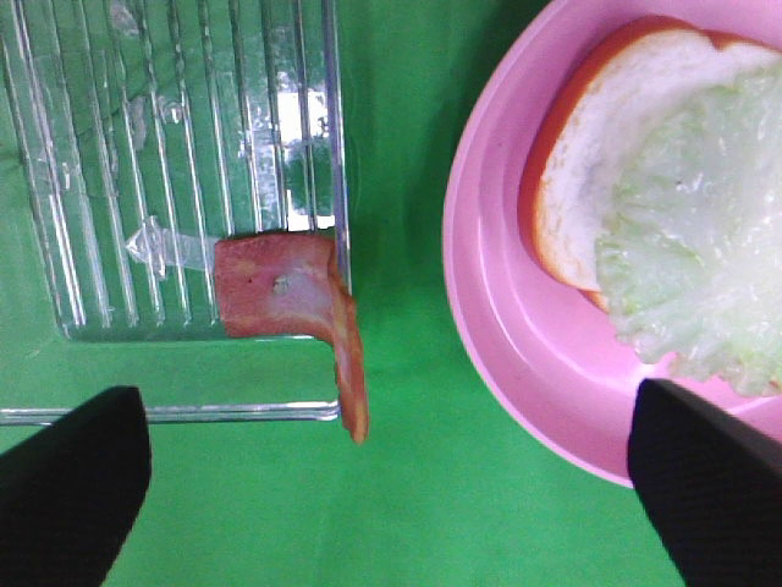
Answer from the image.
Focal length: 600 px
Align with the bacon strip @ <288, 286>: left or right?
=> It's left for the bacon strip @ <288, 286>.
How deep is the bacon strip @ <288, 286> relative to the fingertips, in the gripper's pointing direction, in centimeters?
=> 12.1 cm or so.
